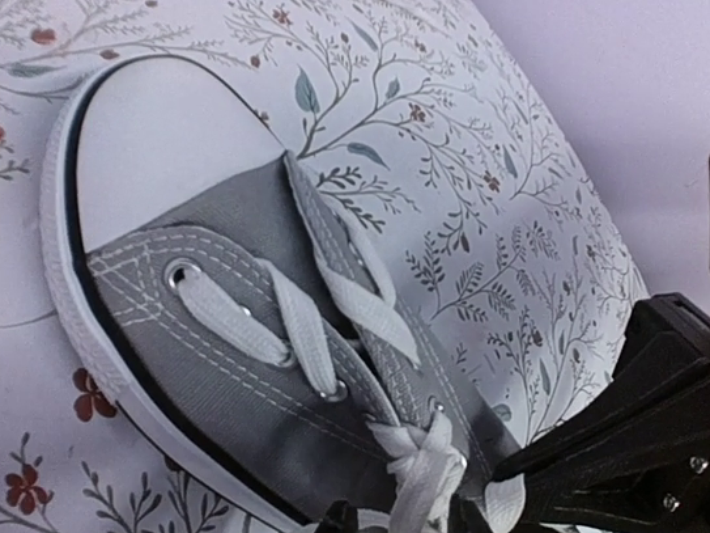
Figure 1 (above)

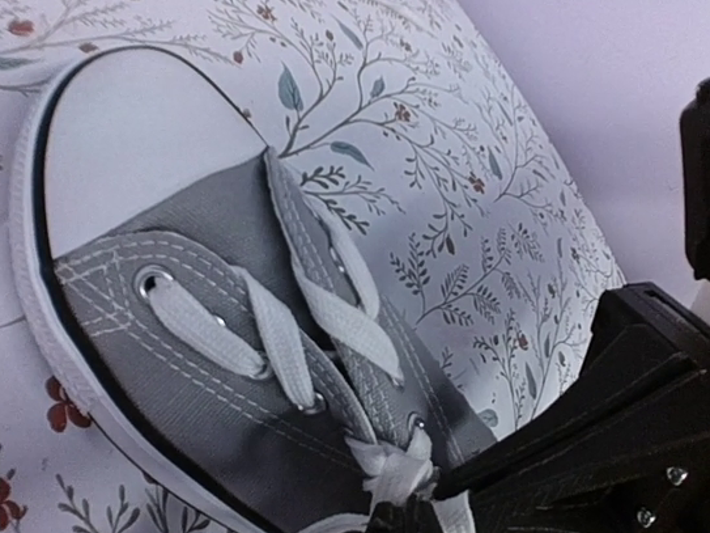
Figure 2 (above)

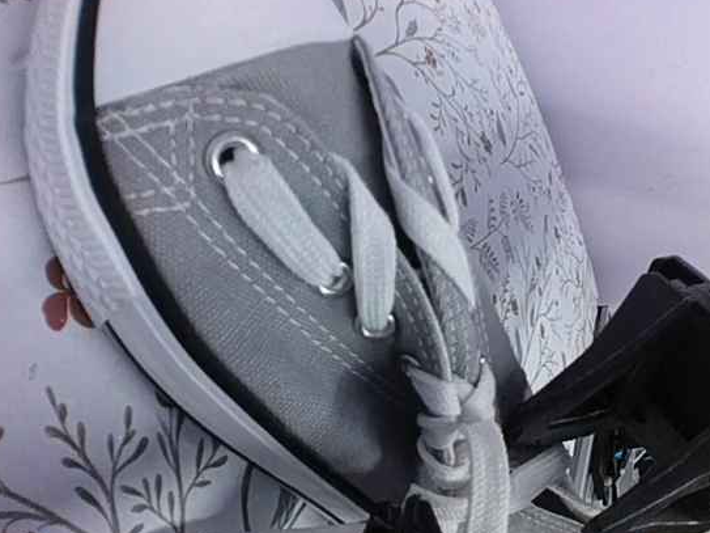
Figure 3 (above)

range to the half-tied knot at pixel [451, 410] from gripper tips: 2.8 centimeters
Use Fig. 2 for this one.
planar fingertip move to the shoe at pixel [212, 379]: left: 4.5 centimeters; up: 2.7 centimeters
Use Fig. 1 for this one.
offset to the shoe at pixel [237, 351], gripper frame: left: 4.2 centimeters; up: 2.9 centimeters; forward: 2.6 centimeters
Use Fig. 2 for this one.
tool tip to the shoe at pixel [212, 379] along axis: 1.6 centimeters
